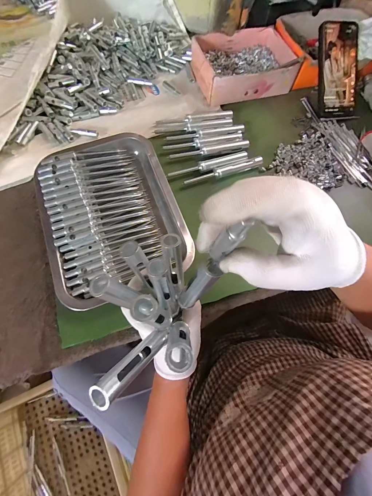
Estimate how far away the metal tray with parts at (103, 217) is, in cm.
34.9
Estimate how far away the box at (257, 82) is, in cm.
45.4
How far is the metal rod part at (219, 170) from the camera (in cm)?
39.6
